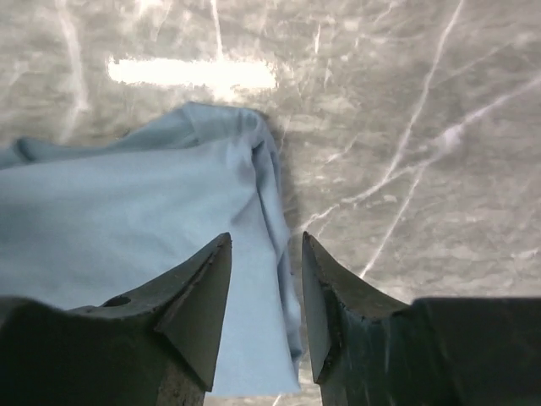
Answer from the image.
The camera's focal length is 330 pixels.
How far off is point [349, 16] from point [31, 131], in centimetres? Roughly 25.1 centimetres in a straight line.
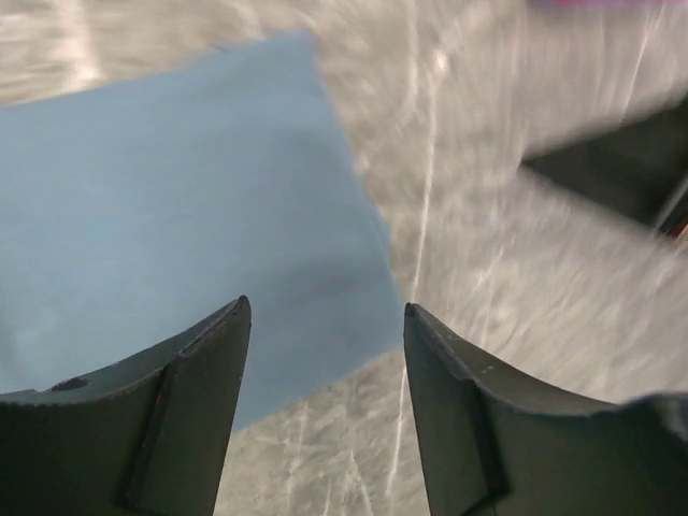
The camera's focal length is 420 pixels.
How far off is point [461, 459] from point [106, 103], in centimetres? Roughly 28.4 centimetres in a straight line.
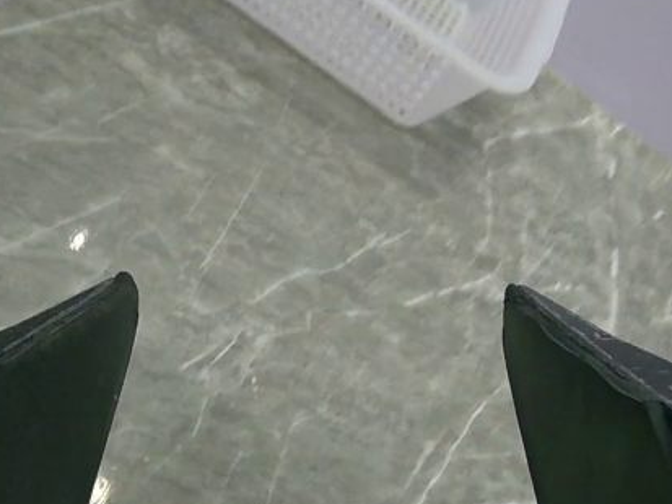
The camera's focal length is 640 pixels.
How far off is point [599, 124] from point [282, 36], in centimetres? Roughly 33.3 centimetres in a straight line.
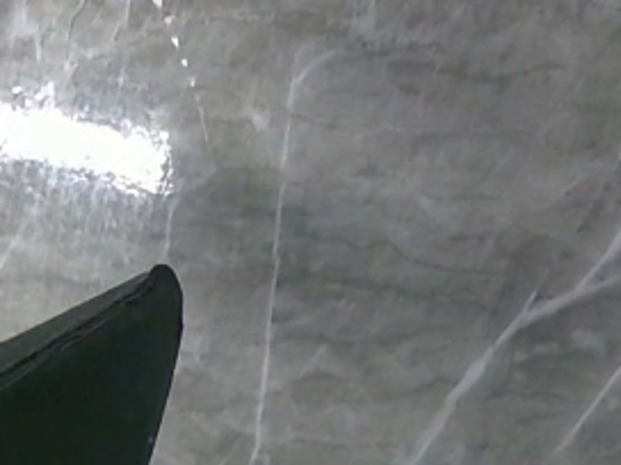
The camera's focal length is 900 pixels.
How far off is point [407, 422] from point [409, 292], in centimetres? Roughly 3.3 centimetres in a straight line.
